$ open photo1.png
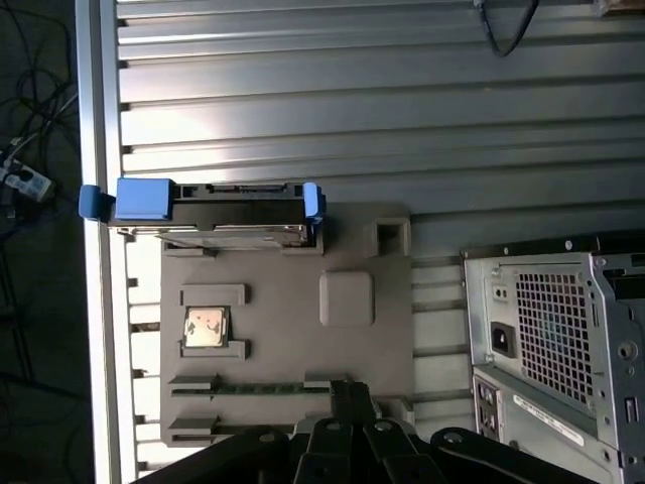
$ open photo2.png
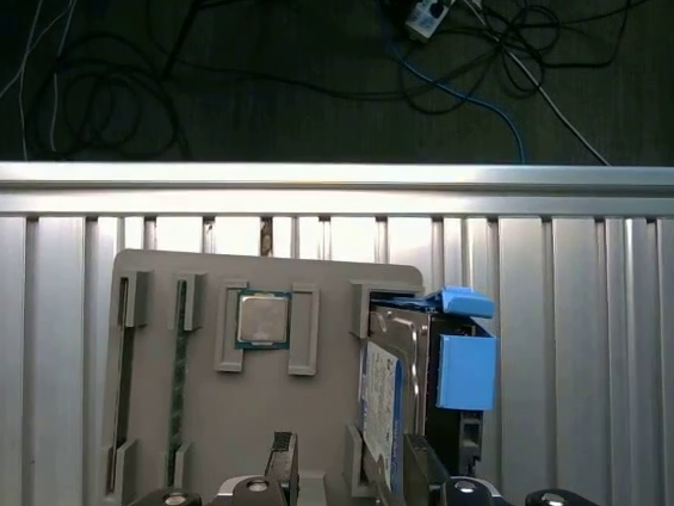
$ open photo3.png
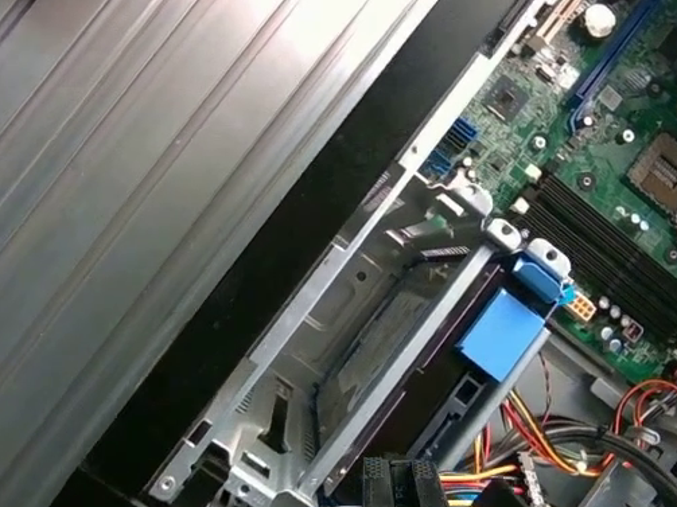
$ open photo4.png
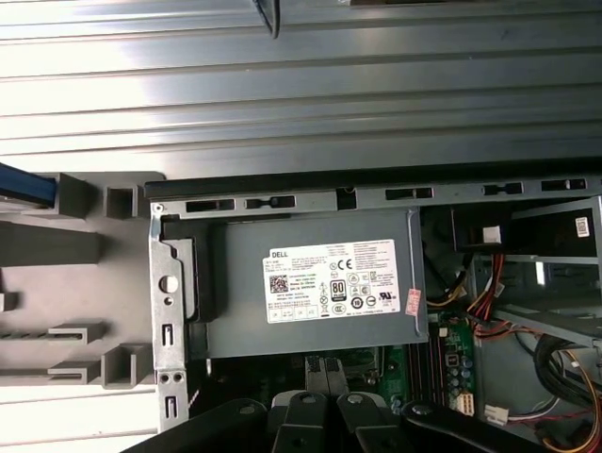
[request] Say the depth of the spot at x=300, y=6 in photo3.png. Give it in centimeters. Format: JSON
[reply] {"value_cm": 33.6}
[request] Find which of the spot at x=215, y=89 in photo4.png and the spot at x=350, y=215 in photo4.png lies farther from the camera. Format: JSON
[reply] {"value": "spot at x=215, y=89 in photo4.png"}
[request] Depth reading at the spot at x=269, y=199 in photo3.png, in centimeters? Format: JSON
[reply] {"value_cm": 33.4}
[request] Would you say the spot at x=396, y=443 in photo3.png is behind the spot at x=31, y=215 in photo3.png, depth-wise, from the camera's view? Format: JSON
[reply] {"value": false}
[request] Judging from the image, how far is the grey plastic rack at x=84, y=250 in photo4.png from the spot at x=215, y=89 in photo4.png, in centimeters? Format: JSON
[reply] {"value_cm": 20.0}
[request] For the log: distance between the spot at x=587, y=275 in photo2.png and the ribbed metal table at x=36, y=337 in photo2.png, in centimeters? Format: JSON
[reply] {"value_cm": 38.3}
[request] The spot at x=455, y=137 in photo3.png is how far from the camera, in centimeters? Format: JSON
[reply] {"value_cm": 31.5}
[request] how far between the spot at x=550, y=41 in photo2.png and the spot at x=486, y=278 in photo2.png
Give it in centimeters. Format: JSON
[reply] {"value_cm": 113.9}
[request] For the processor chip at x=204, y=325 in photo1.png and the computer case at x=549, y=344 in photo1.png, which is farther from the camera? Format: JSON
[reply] {"value": "processor chip"}
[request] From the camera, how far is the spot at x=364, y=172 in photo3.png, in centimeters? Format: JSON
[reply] {"value_cm": 15.9}
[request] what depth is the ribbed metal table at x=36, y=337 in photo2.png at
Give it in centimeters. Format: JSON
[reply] {"value_cm": 30.5}
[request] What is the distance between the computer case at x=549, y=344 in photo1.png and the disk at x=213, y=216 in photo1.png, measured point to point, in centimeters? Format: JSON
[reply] {"value_cm": 22.4}
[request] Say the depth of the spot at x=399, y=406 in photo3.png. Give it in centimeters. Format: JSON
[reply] {"value_cm": 18.1}
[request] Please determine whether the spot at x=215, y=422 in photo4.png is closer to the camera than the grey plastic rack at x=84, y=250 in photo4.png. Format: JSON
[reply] {"value": true}
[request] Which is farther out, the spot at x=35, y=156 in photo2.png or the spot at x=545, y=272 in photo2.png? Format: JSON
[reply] {"value": "spot at x=35, y=156 in photo2.png"}
